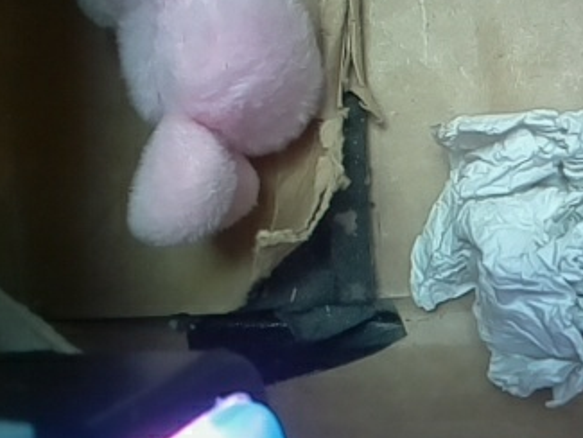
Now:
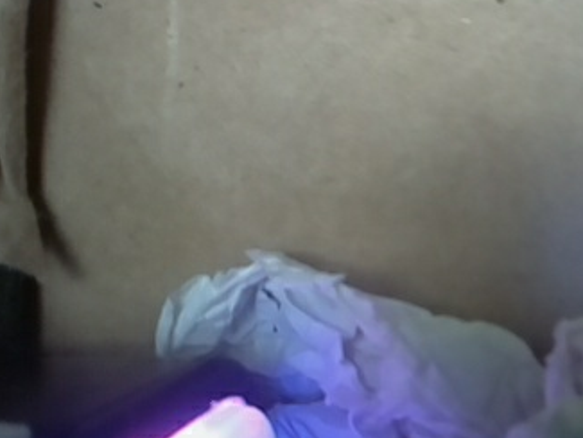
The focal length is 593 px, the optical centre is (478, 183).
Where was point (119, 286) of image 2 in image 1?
[411, 123]
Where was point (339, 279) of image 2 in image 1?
[516, 95]
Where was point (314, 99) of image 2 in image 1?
[488, 20]
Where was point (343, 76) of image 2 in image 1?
[499, 7]
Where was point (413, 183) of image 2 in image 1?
[539, 48]
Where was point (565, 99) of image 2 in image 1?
out of view
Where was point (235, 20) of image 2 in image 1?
out of view
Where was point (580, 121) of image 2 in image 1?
out of view
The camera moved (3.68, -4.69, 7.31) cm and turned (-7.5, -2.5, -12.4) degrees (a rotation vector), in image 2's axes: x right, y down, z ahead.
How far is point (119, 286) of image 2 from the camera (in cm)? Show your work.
In image 1: (411, 123)
Lens distortion: too large to triangulate
Estimated depth ≈ 6.6 cm
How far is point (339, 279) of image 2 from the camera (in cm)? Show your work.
In image 1: (516, 95)
Lens distortion: small
Without the rotation = (516, 95) rotated by (7.5, 2.5, 12.4) degrees = (571, 27)
Disparity in y = 27 − 279 = -252 px
Pixels from centre = 27 − 183 = -156 px
Depth = (focal length × move down − pixels from centre × move ahead) ÷ disparity = (593 × (-4.69) − (-156) × 7.31) ÷ (-252) = (-2781.17 − (-1140.36)) ÷ (-252) = -1640.81 ÷ (-252) = 6.5 cm
